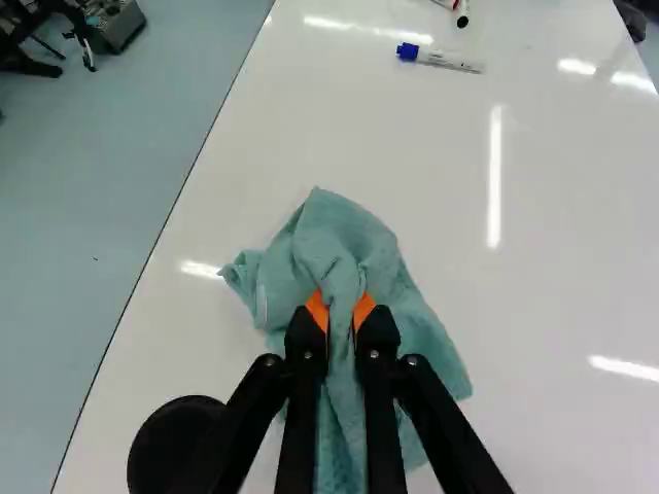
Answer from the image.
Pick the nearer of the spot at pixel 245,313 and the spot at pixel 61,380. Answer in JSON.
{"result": "spot at pixel 245,313"}
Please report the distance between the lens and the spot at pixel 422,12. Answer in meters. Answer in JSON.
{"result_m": 0.386}
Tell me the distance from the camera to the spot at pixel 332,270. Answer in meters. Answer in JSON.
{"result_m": 0.143}
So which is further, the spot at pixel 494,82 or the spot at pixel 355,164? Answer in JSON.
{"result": "spot at pixel 494,82"}
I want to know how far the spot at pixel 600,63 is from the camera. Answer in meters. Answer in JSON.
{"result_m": 0.354}
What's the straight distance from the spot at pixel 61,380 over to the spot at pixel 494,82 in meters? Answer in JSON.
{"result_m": 1.509}
